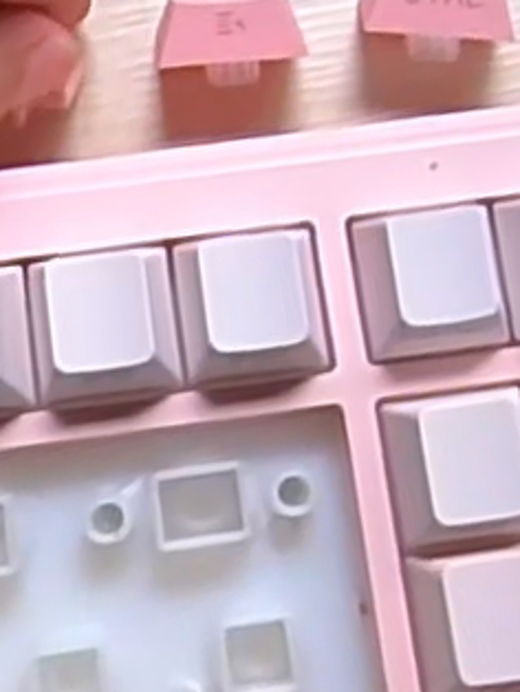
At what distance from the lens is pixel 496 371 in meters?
0.17

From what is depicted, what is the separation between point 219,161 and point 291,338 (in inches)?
1.18

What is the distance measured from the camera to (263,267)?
16.6 cm

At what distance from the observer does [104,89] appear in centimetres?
20.8

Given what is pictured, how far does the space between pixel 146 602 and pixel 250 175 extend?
2.25 inches

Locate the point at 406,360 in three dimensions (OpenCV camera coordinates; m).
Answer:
(0.019, 0.002, 0.175)

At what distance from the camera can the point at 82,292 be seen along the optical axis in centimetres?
16.4

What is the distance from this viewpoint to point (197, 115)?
20.9 cm

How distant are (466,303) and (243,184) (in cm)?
3.4

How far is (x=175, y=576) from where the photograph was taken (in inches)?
7.05

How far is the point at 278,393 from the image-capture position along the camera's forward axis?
17.4cm

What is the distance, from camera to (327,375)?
17.4 centimetres

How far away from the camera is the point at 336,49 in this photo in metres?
0.21

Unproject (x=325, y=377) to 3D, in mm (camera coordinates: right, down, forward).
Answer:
(8, 4, 174)

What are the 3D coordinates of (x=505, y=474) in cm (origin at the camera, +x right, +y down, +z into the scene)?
(2.9, 1.5, 16.5)
